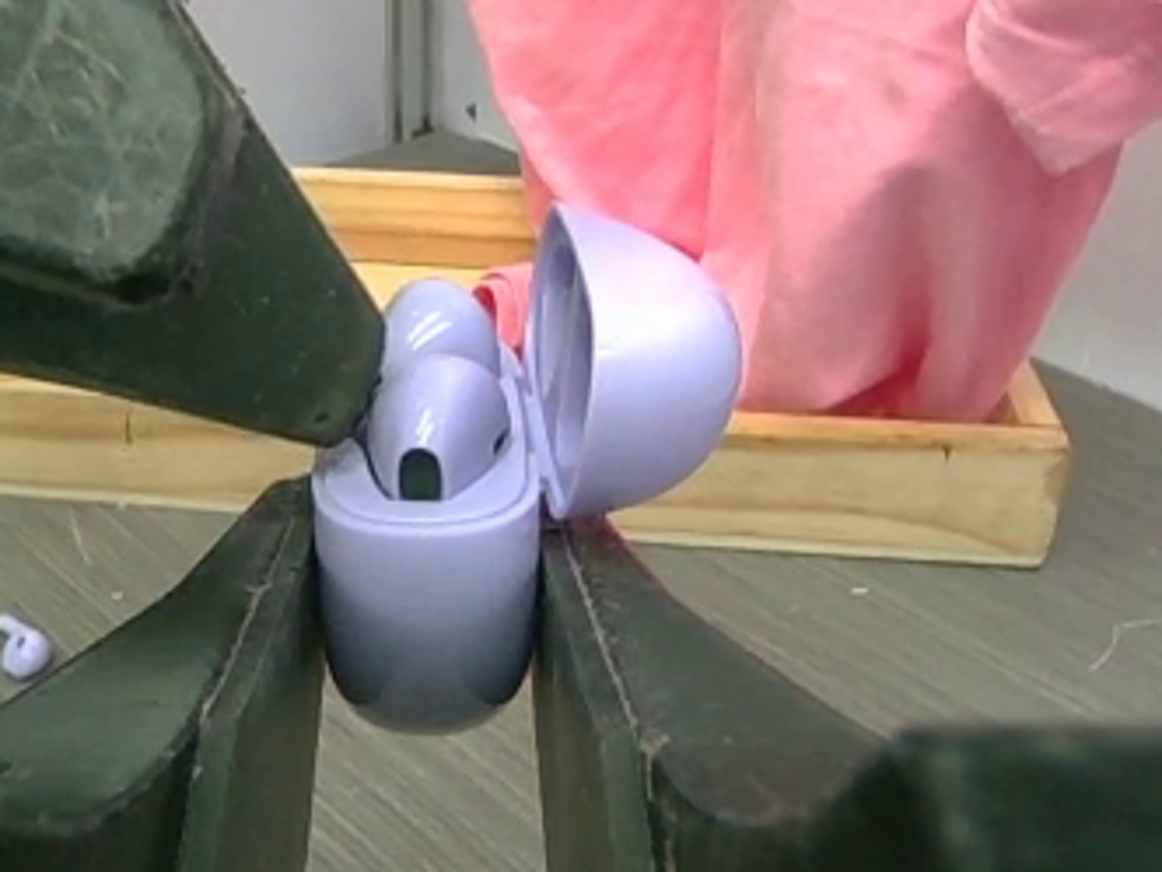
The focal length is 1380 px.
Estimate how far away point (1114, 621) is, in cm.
48.2
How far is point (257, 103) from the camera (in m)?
0.888
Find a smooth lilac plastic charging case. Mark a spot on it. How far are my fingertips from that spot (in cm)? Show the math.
Where the fingertips would meet: at (426, 517), depth ~ 14.9 cm
Smooth lilac plastic charging case: at (617, 397), depth ~ 11.4 cm
Forward = object depth - fingertip depth = 11.4 - 14.9 = -3.5 cm
Right of the fingertips ~ 1.6 cm
Down from the fingertips ~ -1.4 cm
Straight-line distance = sqrt(forward**2 + right**2 + down**2) = sqrt((-3.5)**2 + 1.6**2 + (-1.4)**2) = 4.1 cm
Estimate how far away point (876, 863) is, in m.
0.039
